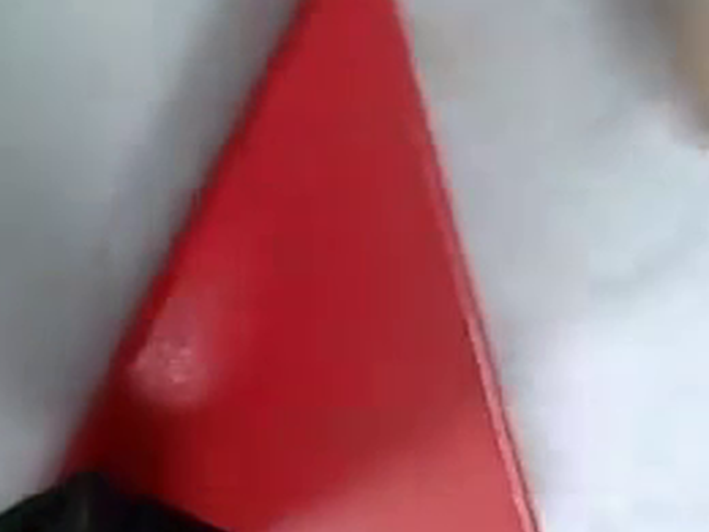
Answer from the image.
### how far is it the spot at <298, 514> to the red triangle at <331, 347>
I need it in metres.
0.020 m.

### Tell me how far into the scene the spot at <587, 252> sits, measured from the camera.
A: 0.171 m
B: 0.043 m
C: 0.068 m
D: 0.108 m
D: 0.108 m

### Tell me the distance from the viewpoint to the red triangle at <331, 347>.
A: 0.114 m
B: 0.533 m
C: 0.319 m
D: 0.191 m
A: 0.114 m

### Camera distance of the spot at <298, 514>?
A: 0.185 m
B: 0.123 m
B: 0.123 m

### distance camera the spot at <320, 328>
A: 0.241 m
B: 0.053 m
C: 0.113 m
C: 0.113 m

### How far does the camera sit from the spot at <129, 271>?
A: 0.177 m
B: 0.107 m
C: 0.294 m
D: 0.065 m
B: 0.107 m

